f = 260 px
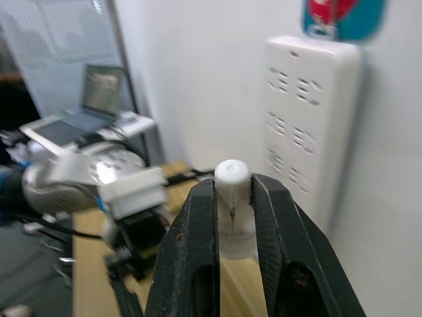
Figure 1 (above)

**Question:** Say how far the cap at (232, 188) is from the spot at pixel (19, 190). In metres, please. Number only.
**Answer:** 0.288

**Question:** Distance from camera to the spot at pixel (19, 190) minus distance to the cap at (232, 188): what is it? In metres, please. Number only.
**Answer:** 0.184

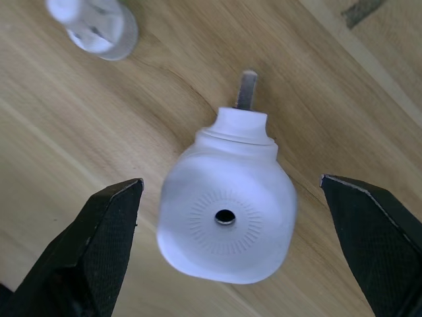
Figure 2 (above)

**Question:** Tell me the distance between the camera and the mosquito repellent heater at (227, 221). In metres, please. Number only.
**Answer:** 0.095

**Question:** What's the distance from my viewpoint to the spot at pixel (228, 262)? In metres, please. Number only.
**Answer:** 0.094

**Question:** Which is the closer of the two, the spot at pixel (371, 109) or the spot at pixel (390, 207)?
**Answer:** spot at pixel (390, 207)

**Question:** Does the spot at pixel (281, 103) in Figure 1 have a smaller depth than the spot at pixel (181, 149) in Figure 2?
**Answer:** no

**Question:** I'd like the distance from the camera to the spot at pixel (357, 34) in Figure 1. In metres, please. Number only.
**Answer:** 0.170

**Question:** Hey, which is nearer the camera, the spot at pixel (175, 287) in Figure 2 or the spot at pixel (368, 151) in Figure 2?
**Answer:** spot at pixel (368, 151) in Figure 2

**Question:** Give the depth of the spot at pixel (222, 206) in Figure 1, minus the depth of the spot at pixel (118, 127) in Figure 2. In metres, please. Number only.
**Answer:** -0.028

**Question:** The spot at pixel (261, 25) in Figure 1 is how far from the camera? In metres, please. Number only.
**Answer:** 0.264

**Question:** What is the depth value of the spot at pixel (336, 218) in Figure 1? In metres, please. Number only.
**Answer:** 0.238

